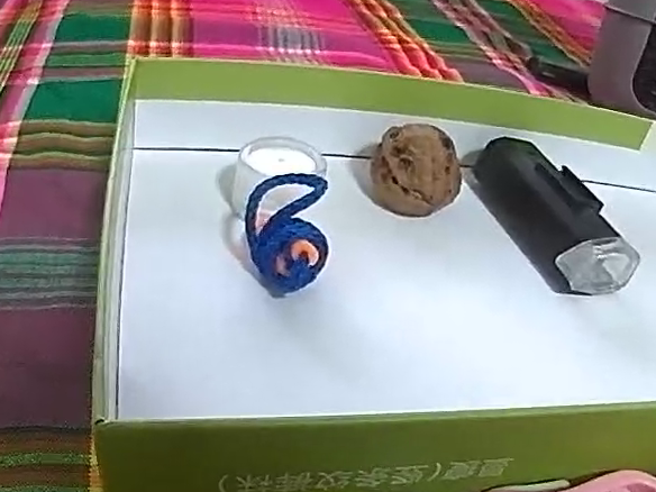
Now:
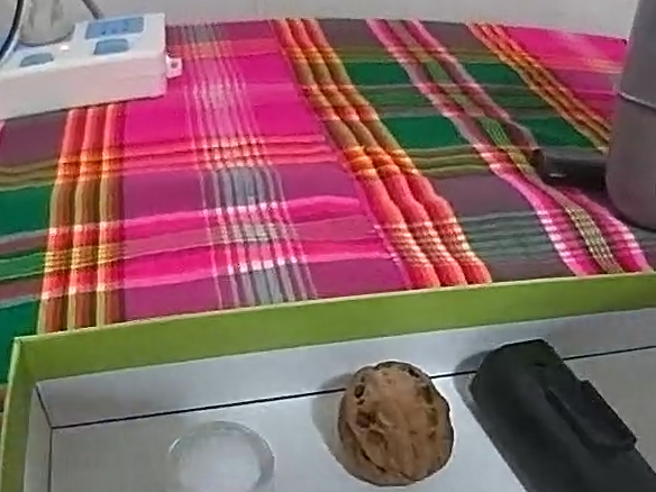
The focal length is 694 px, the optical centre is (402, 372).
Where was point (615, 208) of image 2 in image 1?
[593, 100]
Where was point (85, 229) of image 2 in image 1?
[160, 45]
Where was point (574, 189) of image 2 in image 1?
[561, 86]
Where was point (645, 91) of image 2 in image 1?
[626, 3]
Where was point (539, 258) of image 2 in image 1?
hidden
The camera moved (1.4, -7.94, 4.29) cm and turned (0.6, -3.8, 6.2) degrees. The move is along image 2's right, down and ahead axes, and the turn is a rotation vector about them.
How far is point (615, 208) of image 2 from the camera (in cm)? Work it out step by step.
Same point in image 1: (593, 100)
Lens distortion: too large to triangulate
Depth ≈ 29.9 cm
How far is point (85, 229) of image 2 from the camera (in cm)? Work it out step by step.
Same point in image 1: (160, 45)
Lens distortion: too large to triangulate
Depth ≈ 24.2 cm
